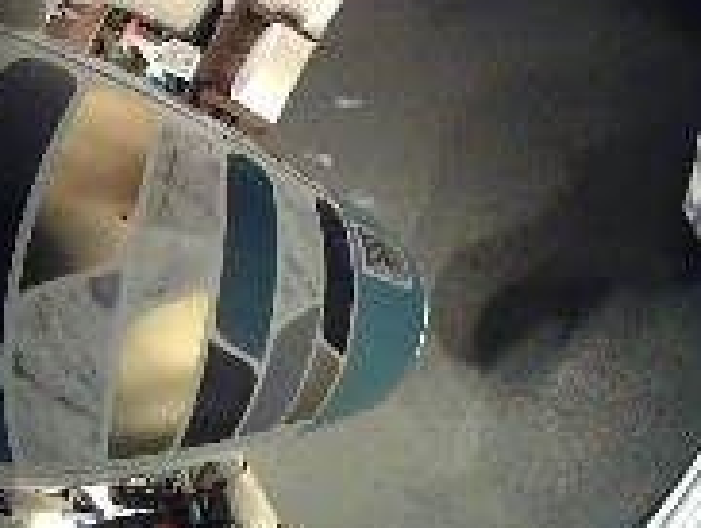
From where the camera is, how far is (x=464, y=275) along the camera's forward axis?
6.56 inches

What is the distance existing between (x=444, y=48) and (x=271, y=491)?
0.439 m

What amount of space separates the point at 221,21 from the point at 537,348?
3.839ft

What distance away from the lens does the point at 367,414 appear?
18.6cm

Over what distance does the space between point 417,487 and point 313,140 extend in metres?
0.327

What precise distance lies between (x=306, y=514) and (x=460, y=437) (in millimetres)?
164

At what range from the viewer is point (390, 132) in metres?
0.230

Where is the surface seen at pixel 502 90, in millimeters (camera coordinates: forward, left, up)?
(167, -106, 118)

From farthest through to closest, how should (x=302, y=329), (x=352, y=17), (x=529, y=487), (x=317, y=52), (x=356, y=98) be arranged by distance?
1. (x=317, y=52)
2. (x=352, y=17)
3. (x=356, y=98)
4. (x=529, y=487)
5. (x=302, y=329)

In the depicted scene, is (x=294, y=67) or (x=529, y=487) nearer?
(x=529, y=487)

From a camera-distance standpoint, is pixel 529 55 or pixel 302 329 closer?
pixel 302 329

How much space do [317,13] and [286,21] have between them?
0.116m

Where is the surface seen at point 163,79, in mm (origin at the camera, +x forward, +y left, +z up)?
(816, 675, 694)

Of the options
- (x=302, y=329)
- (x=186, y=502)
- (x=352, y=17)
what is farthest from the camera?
(x=186, y=502)

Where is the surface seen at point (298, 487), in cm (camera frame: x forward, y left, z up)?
(21.0, 4.2, -19.7)

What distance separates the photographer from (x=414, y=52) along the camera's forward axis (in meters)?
0.230

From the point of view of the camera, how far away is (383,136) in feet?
0.769

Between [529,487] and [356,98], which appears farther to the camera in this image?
[356,98]

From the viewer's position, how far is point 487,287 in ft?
0.512

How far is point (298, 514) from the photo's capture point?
201mm

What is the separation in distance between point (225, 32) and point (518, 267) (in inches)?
43.51

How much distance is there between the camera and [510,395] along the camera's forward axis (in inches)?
5.24

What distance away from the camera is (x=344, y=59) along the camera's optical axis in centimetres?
30.2
